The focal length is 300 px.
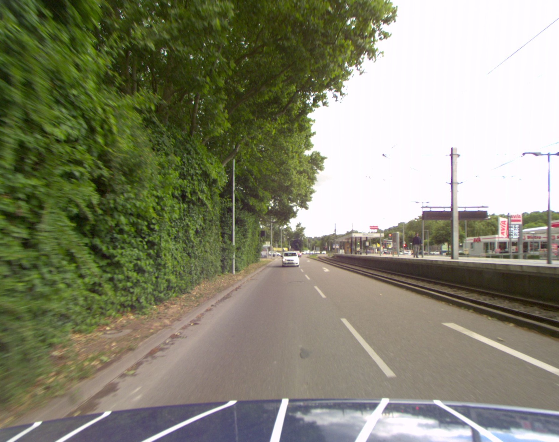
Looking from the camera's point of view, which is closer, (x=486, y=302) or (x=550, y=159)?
(x=486, y=302)

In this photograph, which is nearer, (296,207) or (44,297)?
(44,297)

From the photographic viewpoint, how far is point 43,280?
3273 millimetres

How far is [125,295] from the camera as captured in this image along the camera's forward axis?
5.91 metres

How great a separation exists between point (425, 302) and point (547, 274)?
353 centimetres

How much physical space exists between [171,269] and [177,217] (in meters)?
1.64

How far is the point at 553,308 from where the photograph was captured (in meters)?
8.20

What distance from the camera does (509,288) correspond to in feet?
34.7

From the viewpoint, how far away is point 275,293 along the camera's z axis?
1138cm

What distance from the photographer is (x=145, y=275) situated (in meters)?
6.26

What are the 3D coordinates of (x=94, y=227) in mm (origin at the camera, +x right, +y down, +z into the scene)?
(-2900, 127, 4724)

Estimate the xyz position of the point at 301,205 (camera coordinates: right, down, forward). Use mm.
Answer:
(2695, -1701, 35693)

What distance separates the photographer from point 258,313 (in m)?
7.76

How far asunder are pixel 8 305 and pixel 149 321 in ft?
12.4

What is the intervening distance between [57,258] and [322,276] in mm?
15758

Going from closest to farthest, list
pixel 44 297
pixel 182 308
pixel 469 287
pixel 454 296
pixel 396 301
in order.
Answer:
1. pixel 44 297
2. pixel 182 308
3. pixel 396 301
4. pixel 454 296
5. pixel 469 287

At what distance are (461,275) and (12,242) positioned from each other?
15.7 metres

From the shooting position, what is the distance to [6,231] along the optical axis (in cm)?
286

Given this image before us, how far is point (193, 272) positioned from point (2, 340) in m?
7.26

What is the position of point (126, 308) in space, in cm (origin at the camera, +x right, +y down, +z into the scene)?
(-309, 178, 589)

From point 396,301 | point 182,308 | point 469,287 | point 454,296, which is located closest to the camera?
point 182,308

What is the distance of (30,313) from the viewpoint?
2.86 m
